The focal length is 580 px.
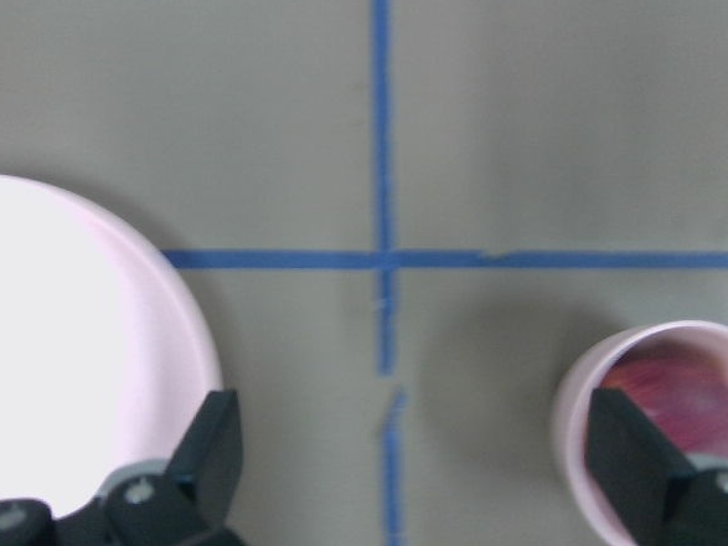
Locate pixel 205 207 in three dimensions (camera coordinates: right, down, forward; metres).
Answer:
(-0.076, -0.031, 0.280)

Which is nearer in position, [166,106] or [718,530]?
[718,530]

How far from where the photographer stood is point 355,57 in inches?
11.39

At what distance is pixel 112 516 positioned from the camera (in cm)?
9.4

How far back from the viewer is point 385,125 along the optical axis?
293mm

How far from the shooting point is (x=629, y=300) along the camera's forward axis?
12.48 inches

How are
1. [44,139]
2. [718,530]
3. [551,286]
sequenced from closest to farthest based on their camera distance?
1. [718,530]
2. [44,139]
3. [551,286]

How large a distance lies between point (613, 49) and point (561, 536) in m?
0.266

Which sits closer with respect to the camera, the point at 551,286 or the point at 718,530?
the point at 718,530

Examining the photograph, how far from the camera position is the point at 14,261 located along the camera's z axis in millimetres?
256

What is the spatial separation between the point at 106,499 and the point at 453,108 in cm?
25.1

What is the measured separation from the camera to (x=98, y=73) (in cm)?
27.1

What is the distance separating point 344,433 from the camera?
29.4 centimetres

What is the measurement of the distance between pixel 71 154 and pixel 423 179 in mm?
169

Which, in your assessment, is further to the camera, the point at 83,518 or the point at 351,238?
the point at 351,238

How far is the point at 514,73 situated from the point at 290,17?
0.386 feet

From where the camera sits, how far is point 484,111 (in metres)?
0.301

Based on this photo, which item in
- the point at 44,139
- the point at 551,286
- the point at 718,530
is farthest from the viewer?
the point at 551,286

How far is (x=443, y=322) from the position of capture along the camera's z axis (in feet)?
0.986

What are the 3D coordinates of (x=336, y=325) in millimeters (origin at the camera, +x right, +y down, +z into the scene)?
(-14, 26, 292)

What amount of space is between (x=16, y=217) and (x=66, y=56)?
79 mm

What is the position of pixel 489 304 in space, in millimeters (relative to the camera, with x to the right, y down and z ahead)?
(66, 17, 304)

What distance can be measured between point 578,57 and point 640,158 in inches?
2.53
